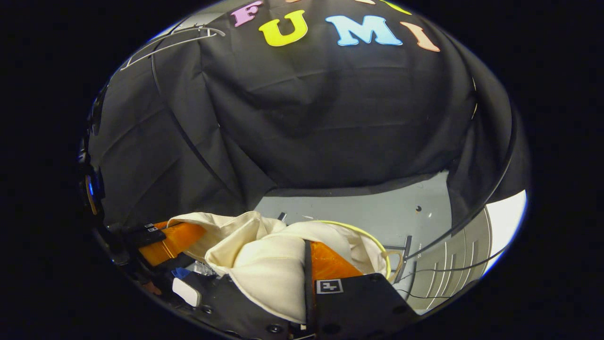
The spot at (276, 195) — depth (cm)? Answer in a sentence. -> The image puts the spot at (276, 195) at a depth of 119.9 cm.
How far is the spot at (247, 205) away from the spot at (322, 259) (cm)? Answer in a sentence. -> distance from the spot at (247, 205) to the spot at (322, 259) is roughly 125.8 cm
In this picture, how far from the camera is the spot at (291, 163) (cm)? Answer in a sentence. -> The distance between the lens and the spot at (291, 163) is 95.8 cm.
distance from the spot at (260, 109) to the spot at (422, 227) (cm)? Answer in a sentence. -> The vector from the spot at (260, 109) to the spot at (422, 227) has a length of 132.4 cm.
Which is farther out, the spot at (422, 227) or the spot at (247, 205)? Answer in a sentence. -> Comparing how far the spot at (422, 227) and the spot at (247, 205) are from the camera, the farther is the spot at (247, 205).
